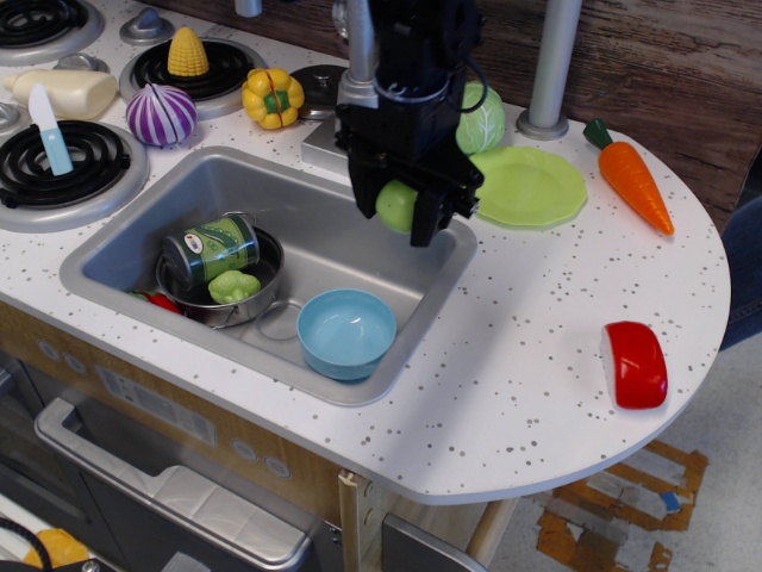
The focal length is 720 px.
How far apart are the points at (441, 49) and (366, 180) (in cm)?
10.6
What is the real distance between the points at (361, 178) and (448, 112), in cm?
6.9
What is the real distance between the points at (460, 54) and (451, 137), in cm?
6.2
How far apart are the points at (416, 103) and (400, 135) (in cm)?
3.1
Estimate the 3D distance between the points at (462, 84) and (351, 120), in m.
0.07
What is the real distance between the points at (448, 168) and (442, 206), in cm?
2.5
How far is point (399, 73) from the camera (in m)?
0.37
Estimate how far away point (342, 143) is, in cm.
44.7
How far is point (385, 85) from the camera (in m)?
0.37
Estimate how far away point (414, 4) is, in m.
0.36
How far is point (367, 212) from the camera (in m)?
0.47
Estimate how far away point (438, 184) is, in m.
0.41
